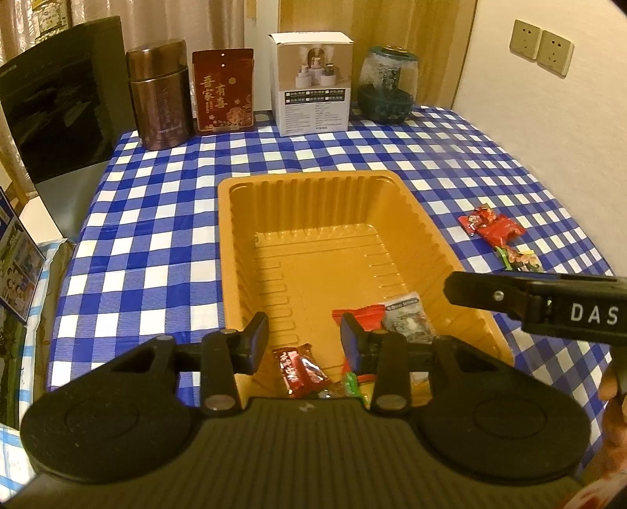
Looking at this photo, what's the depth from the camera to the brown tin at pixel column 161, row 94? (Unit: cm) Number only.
40.7
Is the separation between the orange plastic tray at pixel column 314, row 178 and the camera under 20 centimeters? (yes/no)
no
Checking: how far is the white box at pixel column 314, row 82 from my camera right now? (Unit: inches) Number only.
17.8
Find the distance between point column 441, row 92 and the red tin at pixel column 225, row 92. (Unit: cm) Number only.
58.7
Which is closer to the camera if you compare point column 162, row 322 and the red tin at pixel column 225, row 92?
point column 162, row 322
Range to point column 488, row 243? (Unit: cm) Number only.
35.8
